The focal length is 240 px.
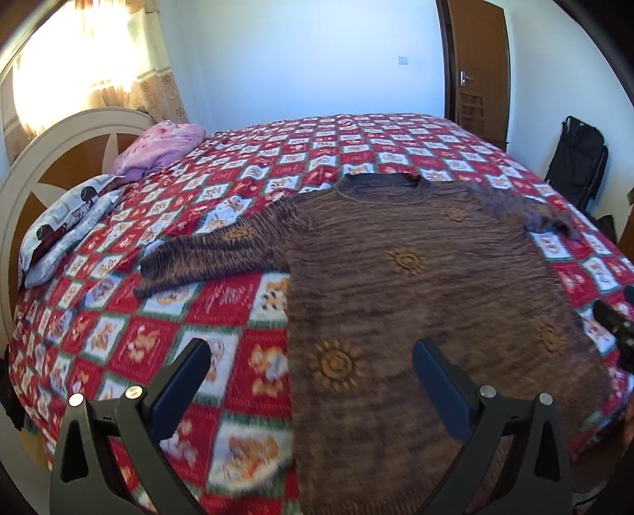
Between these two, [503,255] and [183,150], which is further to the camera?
[183,150]

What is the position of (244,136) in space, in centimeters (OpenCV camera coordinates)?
(-33.9, -69.3, 109.1)

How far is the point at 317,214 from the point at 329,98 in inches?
83.29

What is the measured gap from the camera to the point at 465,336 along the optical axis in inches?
8.31

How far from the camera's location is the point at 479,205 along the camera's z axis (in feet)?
1.188

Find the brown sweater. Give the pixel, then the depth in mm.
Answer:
[396, 297], 257 mm

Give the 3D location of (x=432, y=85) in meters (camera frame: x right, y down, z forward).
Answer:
(1.199, -1.798, 1.618)

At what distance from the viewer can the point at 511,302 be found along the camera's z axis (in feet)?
0.728

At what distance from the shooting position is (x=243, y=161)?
27.61 inches

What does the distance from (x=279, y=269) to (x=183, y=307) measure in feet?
0.467

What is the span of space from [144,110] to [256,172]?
143.4 centimetres

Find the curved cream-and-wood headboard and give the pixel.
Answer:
[60, 159]

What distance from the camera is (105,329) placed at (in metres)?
0.265

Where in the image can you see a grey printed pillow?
(67, 234)

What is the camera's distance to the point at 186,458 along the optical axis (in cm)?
16.1

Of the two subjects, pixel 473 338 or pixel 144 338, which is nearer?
pixel 473 338

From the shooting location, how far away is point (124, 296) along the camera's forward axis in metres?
0.315

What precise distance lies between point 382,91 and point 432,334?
2.404m

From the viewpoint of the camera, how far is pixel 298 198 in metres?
0.450

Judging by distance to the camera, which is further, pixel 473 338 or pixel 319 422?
pixel 473 338
